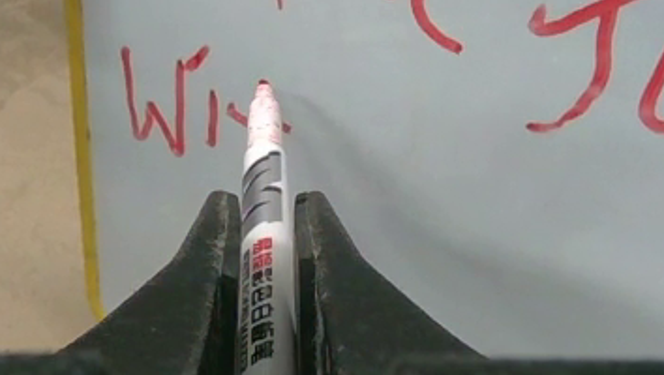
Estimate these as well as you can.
### Report the depth difference of the point at (10, 10) with respect to the point at (565, 45).
A: 5.1 inches
B: 11.0 inches
B

### Need depth of the point at (257, 51) from the camera.
A: 5.7 inches
B: 9.0 inches
B

### How far away does the point at (331, 120) sit from the point where this was shot?
A: 5.5 inches
B: 8.9 inches
B

### the depth at the point at (466, 368)?
A: 0.7 inches
B: 0.4 inches
C: 1.4 inches
C

### depth of the point at (436, 302)
A: 9.4 inches
B: 16.8 inches
C: 30.2 inches
A

### What distance is the point at (17, 214) from the camera at?
A: 22.1 inches
B: 15.5 inches
B

